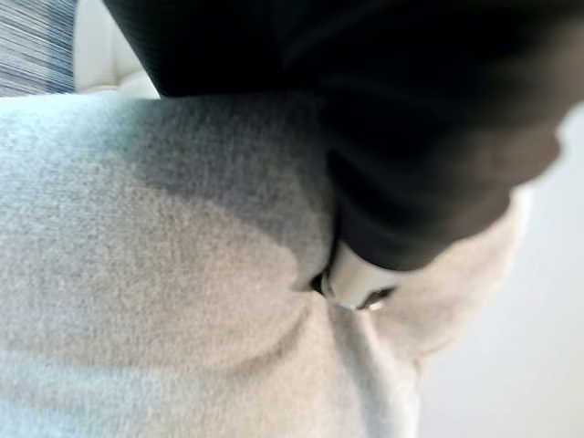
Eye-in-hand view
Pixel column 453, row 297 appears at a camera distance of 101 mm.
Looking at pixel column 431, row 207 and pixel column 271, row 206, what sits nearer the lens is pixel column 431, row 207.
In camera coordinates, pixel column 224, row 234 has a depth of 88 mm.
The camera sees pixel column 58, row 396 at a depth of 93 mm.
The Euclidean distance from pixel column 224, row 234 to pixel column 453, row 297 measures 81 mm.
The camera is separated from pixel column 28, row 207 by 84 mm.
The picture puts pixel column 121, row 368 at a depth of 91 mm.
